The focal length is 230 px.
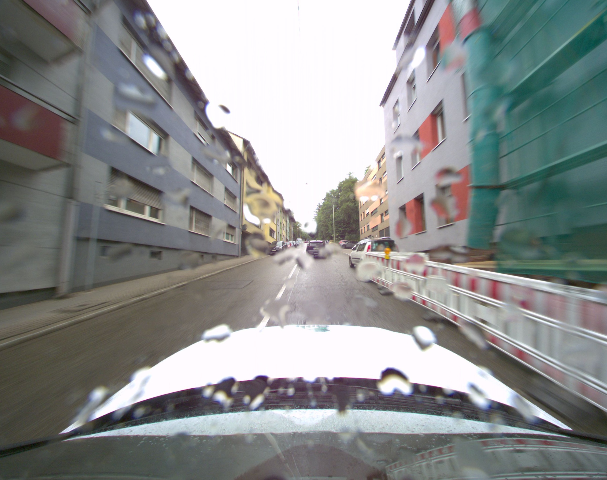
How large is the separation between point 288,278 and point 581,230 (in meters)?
8.09

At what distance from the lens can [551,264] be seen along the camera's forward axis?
13.8 ft

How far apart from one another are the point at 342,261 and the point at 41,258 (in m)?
14.2

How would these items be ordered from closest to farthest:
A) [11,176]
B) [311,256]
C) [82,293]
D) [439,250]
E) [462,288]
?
[462,288] < [11,176] < [82,293] < [439,250] < [311,256]

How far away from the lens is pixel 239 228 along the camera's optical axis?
69.7 ft

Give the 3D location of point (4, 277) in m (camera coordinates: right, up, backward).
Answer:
(-6.41, -0.80, -4.80)

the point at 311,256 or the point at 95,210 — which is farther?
the point at 311,256

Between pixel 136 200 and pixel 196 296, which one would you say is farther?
pixel 136 200

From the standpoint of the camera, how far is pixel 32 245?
5309 millimetres

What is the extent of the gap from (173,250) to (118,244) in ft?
10.8

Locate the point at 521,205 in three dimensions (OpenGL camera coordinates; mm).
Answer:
(5325, 809, -5664)

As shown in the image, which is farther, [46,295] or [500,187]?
[46,295]

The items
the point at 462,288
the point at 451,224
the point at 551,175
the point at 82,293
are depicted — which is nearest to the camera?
the point at 462,288

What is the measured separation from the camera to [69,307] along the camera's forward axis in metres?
5.14

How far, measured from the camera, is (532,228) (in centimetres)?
468

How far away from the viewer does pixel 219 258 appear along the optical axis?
16653 mm

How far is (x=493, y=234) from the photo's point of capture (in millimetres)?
5612

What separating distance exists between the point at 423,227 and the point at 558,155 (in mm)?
6549

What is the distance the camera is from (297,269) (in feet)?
40.2

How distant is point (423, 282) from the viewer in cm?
496

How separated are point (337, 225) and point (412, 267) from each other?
2077 inches

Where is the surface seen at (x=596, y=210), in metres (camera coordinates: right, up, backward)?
(5.52, 0.53, -4.34)

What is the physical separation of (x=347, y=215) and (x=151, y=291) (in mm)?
50416
